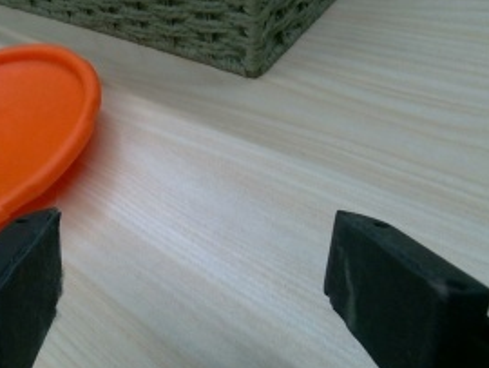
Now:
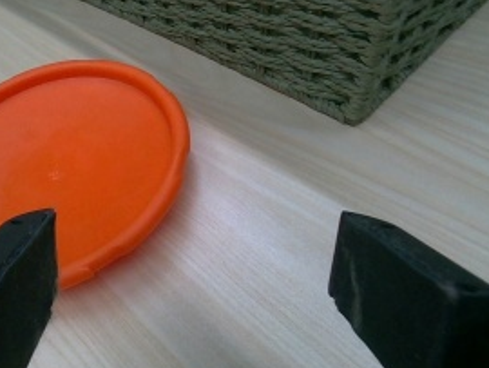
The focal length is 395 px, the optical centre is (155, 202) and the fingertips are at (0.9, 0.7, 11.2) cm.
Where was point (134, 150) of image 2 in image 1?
[57, 117]
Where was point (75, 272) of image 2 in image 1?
out of view
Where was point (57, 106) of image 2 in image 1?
out of view
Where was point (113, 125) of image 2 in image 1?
[38, 100]
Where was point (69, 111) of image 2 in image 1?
out of view
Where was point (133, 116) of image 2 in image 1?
[55, 90]
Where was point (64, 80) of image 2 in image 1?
out of view
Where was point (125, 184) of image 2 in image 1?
[49, 146]
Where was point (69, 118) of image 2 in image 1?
out of view
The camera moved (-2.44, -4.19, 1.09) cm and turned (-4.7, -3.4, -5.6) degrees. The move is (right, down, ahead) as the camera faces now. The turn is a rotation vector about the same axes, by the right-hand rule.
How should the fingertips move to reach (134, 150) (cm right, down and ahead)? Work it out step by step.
In image 1: (57, 117)
Lens distortion: small
Without the rotation = (57, 117) rotated by (4.7, 3.4, 5.6) degrees = (90, 76)
Disparity in y = 76 - 150 = -74 px
Pixels from centre = 76 - 202 = -126 px
Depth = (focal length * move down - pixels from centre * move ahead) / disparity = (395 * (-4.19) - (-126) * 1.09) / (-74) = (-1655.05 - (-137.34)) / (-74) = -1517.71 / (-74) = 20.5 cm
Right of the camera = (x - centre x) * depth / focal length = (134 - 155) * 20.5 / 395 = -1.1 cm
Down from the camera = (y - centre y) * depth / focal length = (150 - 202) * 20.5 / 395 = -2.7 cm
From the fingertips = (right, down, depth) - fingertips = (-1.1, -2.7, 20.5) - (0.9, 0.7, 11.2) = (-2.0, -3.4, 9.3) cm
Between the fingers? no
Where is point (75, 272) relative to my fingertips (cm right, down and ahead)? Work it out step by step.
In image 1: out of view, so can't triangulate
Depth by eye: about 16.0 cm
Right of the camera = (x - centre x) * depth / focal length = (75 - 155) * 16.0 / 395 = -3.2 cm
Down from the camera = (y - centre y) * depth / focal length = (272 - 202) * 16.0 / 395 = 2.8 cm
From the fingertips = (right, down, depth) - fingertips = (-3.2, 2.8, 16.0) - (0.9, 0.7, 11.2) = (-4.1, 2.1, 4.8) cm
Between the fingers? no
